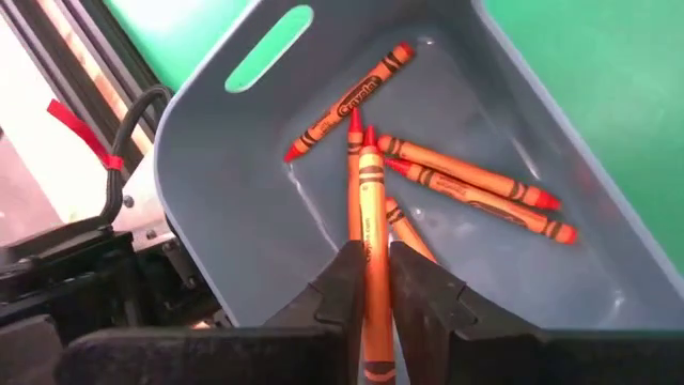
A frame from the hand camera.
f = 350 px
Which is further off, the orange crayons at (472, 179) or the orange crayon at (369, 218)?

The orange crayons.

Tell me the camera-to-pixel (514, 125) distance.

15.7 centimetres.

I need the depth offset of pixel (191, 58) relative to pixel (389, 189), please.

3.7 centimetres.

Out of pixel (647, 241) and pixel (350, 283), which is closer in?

Pixel (350, 283).

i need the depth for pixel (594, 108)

14.7 centimetres.

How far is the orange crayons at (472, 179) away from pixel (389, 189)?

4.5 centimetres.

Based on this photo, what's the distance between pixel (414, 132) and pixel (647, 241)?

10.4 centimetres.

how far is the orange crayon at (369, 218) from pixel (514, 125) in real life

9.7 centimetres.

